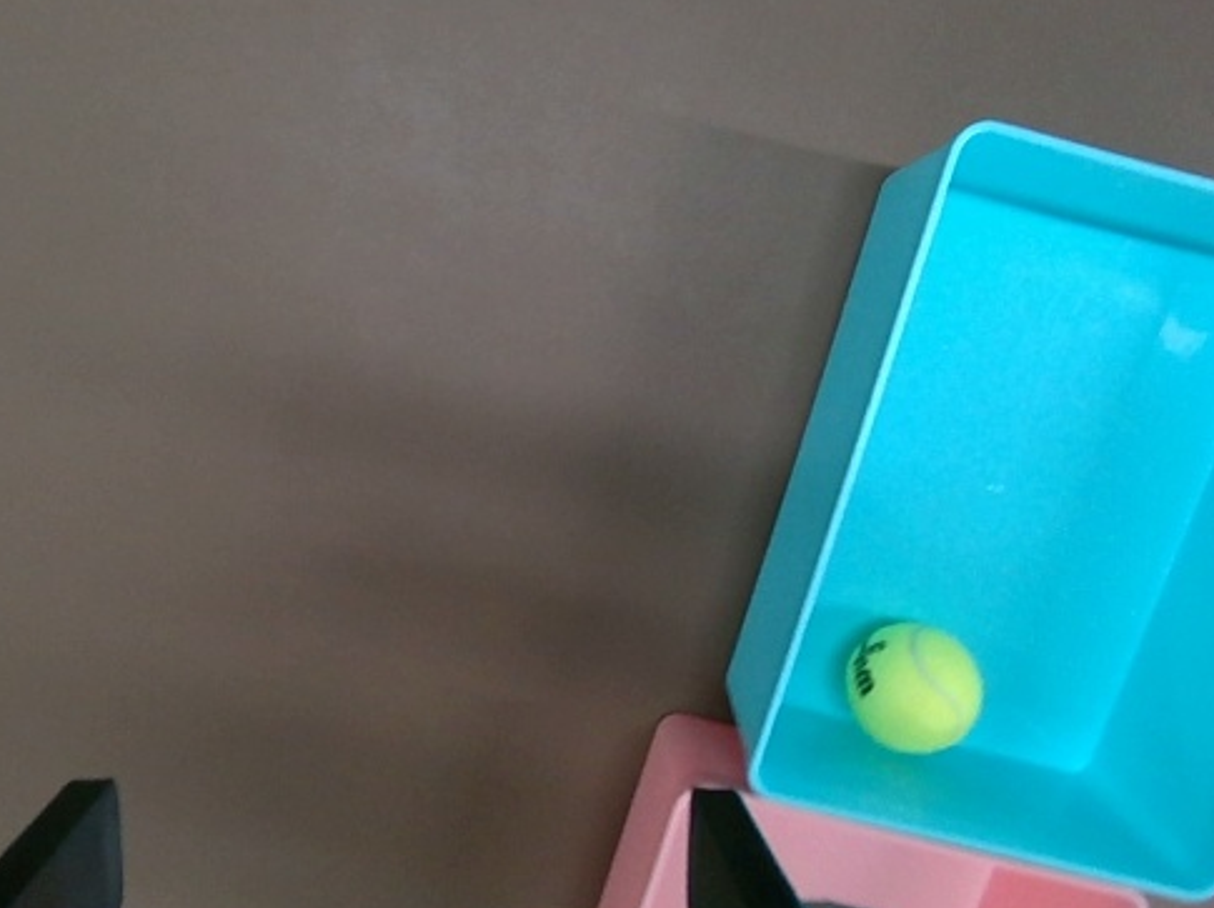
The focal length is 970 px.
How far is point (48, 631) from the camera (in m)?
0.56
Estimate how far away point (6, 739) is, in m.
0.57
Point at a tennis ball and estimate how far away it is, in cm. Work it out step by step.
Position in the image: (912, 681)
Opposite edges: (914, 624), (914, 751)
Size in pixels = 751 - 624 = 127 px
True size ~ 6.7 cm
Depth = focal length * true size / size in pixels = 970 * 6.7 / 127 = 51.2 cm
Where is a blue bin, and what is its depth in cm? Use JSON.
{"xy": [1035, 466], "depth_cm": 52.7}
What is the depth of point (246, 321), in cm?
52.3
